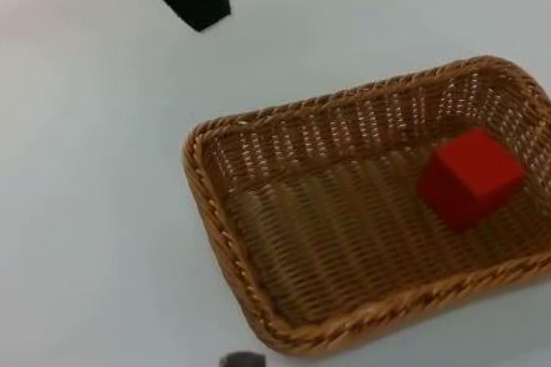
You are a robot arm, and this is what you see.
**Is the red block seen at (471, 176) or the basket seen at (331, 252) bigger in real life?**
basket

**Can you tell me if the red block seen at (471, 176) is right or left of the basket seen at (331, 252) in this shot?**
right

**Which way does the basket seen at (331, 252) have to go in the picture to reach the red block seen at (471, 176)? Up or down?**
up

